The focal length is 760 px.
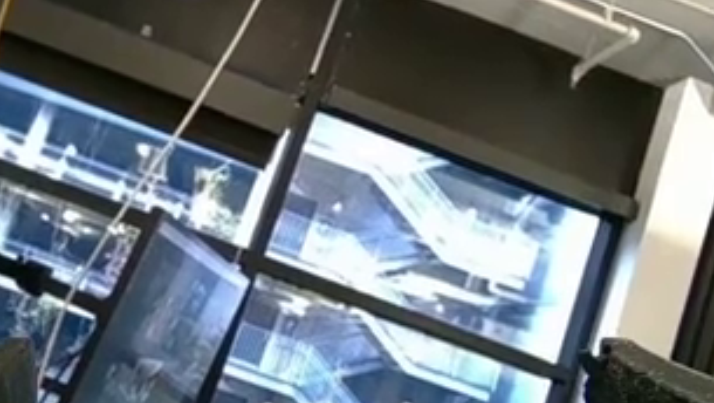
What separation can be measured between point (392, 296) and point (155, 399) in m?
2.366

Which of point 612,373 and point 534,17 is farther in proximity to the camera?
point 534,17

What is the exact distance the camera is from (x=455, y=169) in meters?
3.686

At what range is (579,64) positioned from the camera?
369.6 cm

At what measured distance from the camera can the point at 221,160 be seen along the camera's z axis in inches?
135.75

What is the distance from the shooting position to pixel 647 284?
3.545 metres

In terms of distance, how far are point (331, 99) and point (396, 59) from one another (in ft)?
1.189

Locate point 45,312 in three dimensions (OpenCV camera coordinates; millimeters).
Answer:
(-1359, 486, 3129)

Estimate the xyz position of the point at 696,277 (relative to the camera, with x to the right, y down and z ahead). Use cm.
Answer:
(33.8, 7.9, 82.8)

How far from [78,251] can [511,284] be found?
2.008 metres

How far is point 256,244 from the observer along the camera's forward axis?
3.415 meters

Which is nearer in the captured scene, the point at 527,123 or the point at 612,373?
the point at 612,373

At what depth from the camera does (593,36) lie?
11.663 feet

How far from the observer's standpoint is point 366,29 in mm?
3580

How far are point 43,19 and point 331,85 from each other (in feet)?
4.323

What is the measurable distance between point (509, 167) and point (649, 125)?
719mm

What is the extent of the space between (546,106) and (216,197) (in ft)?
5.217

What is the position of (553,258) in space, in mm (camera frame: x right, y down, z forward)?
(901, 276, 3749)

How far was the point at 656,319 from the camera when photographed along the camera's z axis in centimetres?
352.5

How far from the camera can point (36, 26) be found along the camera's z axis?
3183 millimetres

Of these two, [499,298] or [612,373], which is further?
[499,298]
